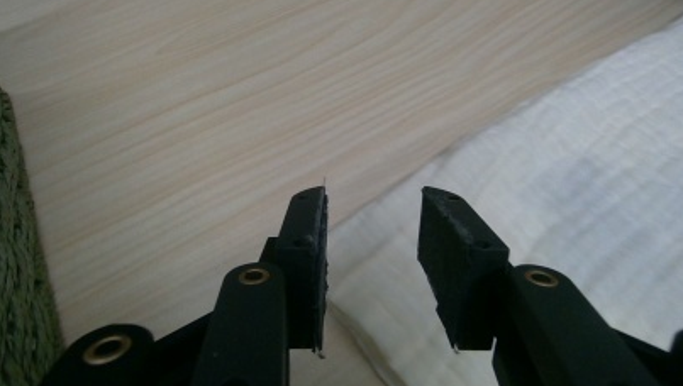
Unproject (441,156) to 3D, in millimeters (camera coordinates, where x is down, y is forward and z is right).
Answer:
(-18, 182, 49)

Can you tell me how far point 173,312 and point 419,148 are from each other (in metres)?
0.134

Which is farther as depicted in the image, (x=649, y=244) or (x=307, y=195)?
(x=649, y=244)

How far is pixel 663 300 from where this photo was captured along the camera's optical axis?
144 mm

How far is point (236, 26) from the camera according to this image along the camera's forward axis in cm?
24.0

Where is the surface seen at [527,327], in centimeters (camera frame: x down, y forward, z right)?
(2.2, 6.0, 3.1)

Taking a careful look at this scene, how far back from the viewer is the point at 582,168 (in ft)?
0.573

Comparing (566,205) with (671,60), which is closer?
(566,205)

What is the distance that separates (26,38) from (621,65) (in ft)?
1.218

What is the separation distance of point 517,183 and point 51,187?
0.751 ft

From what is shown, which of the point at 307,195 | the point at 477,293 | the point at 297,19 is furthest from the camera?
the point at 297,19

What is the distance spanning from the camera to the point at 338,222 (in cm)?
16.7

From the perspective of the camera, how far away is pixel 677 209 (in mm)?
162

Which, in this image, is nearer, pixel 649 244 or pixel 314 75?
pixel 649 244

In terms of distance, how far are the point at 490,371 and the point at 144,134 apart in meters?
0.199

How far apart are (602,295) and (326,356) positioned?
0.113m

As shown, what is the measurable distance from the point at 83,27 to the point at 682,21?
0.382 meters

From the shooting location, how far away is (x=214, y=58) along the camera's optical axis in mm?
225

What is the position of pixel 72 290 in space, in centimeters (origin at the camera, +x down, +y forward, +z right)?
(4.2, 15.7, -11.6)

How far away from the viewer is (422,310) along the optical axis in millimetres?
146

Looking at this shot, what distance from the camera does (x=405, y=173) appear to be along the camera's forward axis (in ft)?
0.584

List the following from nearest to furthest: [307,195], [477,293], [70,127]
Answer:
[477,293] < [307,195] < [70,127]

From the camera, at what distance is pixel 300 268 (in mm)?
75
